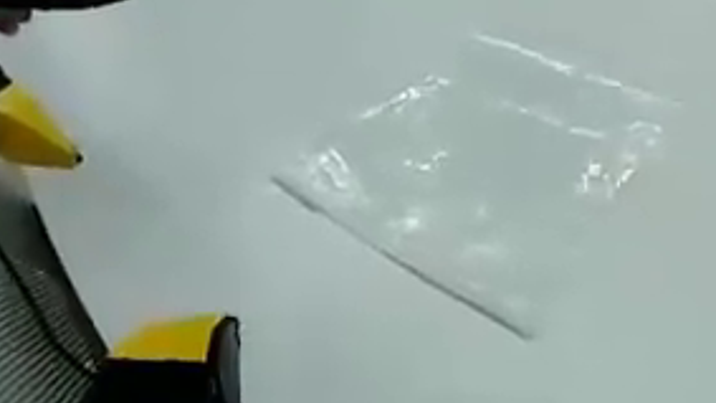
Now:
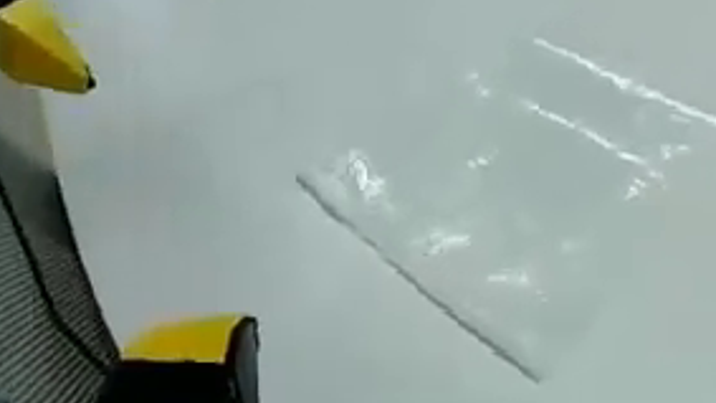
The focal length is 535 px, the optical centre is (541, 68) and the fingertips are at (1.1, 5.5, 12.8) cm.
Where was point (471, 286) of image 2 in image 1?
[451, 261]
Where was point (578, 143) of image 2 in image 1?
[537, 129]
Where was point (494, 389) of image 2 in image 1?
[483, 352]
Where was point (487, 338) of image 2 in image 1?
[474, 303]
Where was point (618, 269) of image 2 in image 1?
[591, 238]
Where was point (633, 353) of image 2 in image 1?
[616, 310]
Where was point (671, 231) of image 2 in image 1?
[638, 202]
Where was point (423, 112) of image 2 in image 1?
[382, 108]
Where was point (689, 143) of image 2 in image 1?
[648, 123]
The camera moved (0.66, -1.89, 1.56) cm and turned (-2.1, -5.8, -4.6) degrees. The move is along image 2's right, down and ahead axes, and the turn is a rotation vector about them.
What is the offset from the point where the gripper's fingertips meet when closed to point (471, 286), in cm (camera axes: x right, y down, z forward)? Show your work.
In image 1: (451, 261)
Lens distortion: large, but it has little effect on this depth
Without the rotation = (451, 261) rotated by (2.1, 5.8, 4.6) degrees = (493, 231)
Shift in y = 231 − 286 = -55 px
Pixels from centre = 231 − 68 = 163 px
Depth = (focal length × move down − pixels from centre × move ahead) / shift = (535 × (-1.89) − 163 × 1.56) / (-55) = (-1011.15 − 254.28) / (-55) = -1265.43 / (-55) = 23.0 cm
Right of the camera ≈ -3.2 cm
Down from the camera ≈ 10.0 cm
Offset = (right, down, depth) − fingertips = (-3.2, 10.0, 23.0) − (1.1, 5.5, 12.8) = (-4.3, 4.5, 10.2) cm
Between the fingers? no
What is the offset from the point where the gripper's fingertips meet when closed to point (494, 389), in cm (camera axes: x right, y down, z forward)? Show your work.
In image 1: (483, 352)
Lens distortion: too large to triangulate
Estimated depth ≈ 17.8 cm
Right of the camera ≈ -1.8 cm
Down from the camera ≈ 12.3 cm
Offset = (right, down, depth) − fingertips = (-1.8, 12.3, 17.8) − (1.1, 5.5, 12.8) = (-2.9, 6.8, 5.0) cm
Between the fingers? no
